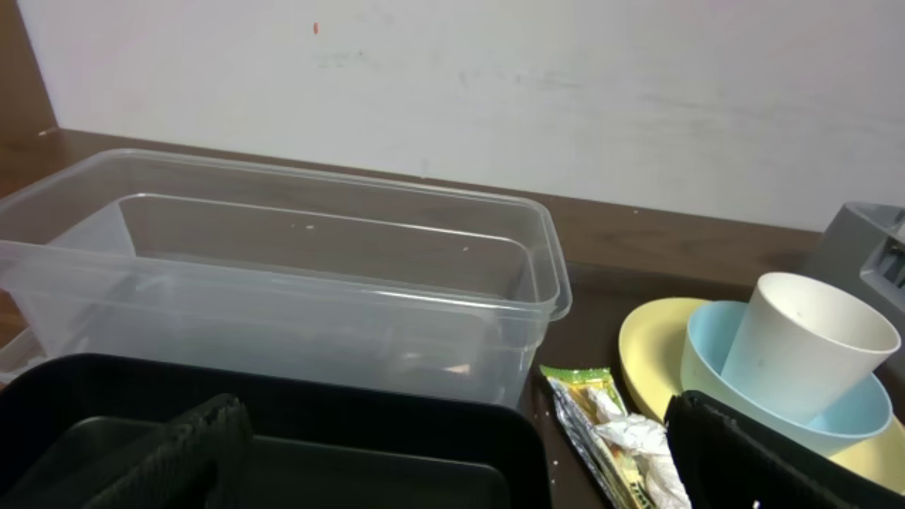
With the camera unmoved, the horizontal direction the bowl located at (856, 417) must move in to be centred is left.
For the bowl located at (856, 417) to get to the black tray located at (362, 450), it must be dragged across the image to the left.
